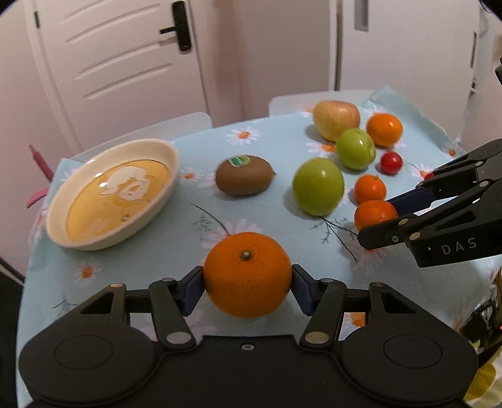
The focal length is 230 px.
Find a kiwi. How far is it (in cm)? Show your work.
Location: (244, 178)
Edge pixels: (214, 177), (275, 173)
Size in pixels = sqrt((275 - 214)^2 + (177 - 173)^2) = 61 px
True size ≈ 6.5 cm
Distance from the camera = focal length * true size / size in pixels = 230 * 6.5 / 61 = 24.5 cm
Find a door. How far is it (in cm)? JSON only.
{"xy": [110, 63], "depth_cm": 80.1}
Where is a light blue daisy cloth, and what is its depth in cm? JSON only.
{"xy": [176, 238], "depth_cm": 22.7}
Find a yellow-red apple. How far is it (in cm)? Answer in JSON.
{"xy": [336, 120], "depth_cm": 28.6}
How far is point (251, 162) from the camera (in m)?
0.242
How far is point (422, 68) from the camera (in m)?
0.449
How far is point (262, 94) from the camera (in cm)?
87.2
